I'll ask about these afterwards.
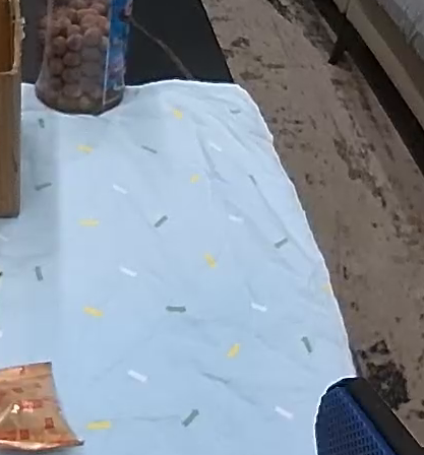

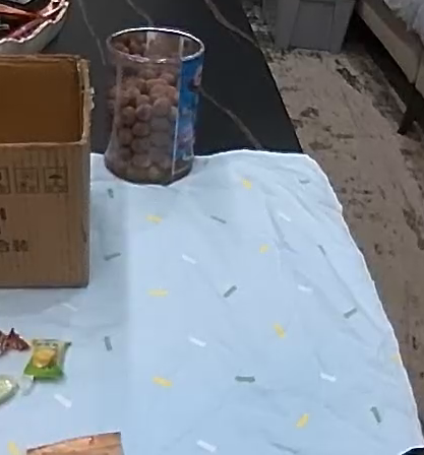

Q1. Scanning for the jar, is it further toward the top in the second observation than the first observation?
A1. no

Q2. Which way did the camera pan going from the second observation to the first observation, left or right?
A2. right

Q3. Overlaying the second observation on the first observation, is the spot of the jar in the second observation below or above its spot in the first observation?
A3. below

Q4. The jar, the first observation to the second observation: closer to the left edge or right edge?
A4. right edge

